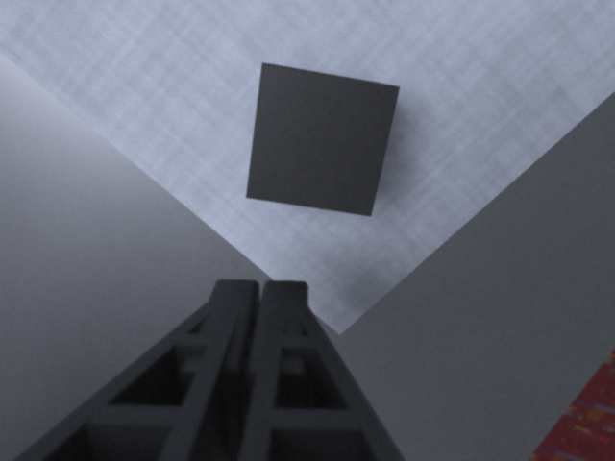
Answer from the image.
What is the distance between the camera and the block at 319,139 in mm? A rough figure will do. Leave out the unit. Answer: 110
Identify the one closer to the camera: the surface at 281,94 or the surface at 188,147. Answer: surface at 281,94
Check whether the distance from the camera to the surface at 515,269 exceeds 300 millimetres. (Y/N) Answer: N
How far from the camera would you say the surface at 152,123 is in mm? A rough figure will do. Leave out the unit. Answer: 140
How far is the surface at 281,94 located from the block at 319,139 in mm? A rough figure will do. Leave out the unit. Answer: 14
Checking: how far is the surface at 150,144 from my camera right now in mm? A rough figure will do. Leave out the unit. Answer: 142
Which is nearer to the camera, would you say: the surface at 604,443 or the surface at 347,249? Answer: surface at 347,249
How far would I have to move to get from the surface at 150,144 to the surface at 188,147 in a straight line in mm? A rough figure will do. Leave out the unit. Answer: 12
